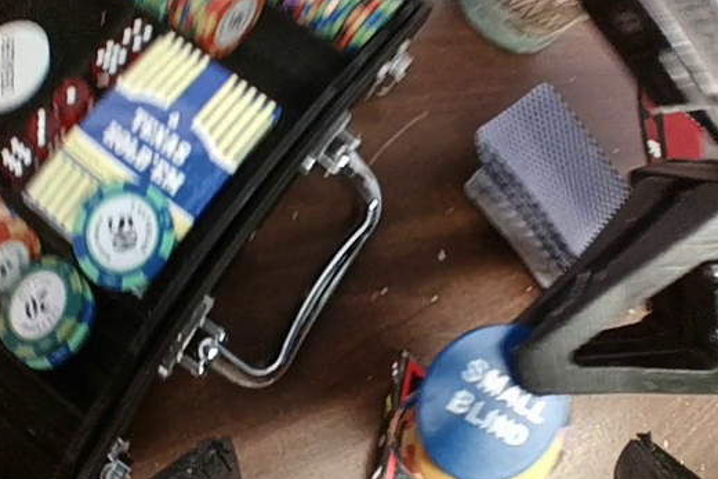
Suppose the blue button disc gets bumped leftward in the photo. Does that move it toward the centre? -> Yes.
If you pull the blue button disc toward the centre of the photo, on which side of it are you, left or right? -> Left.
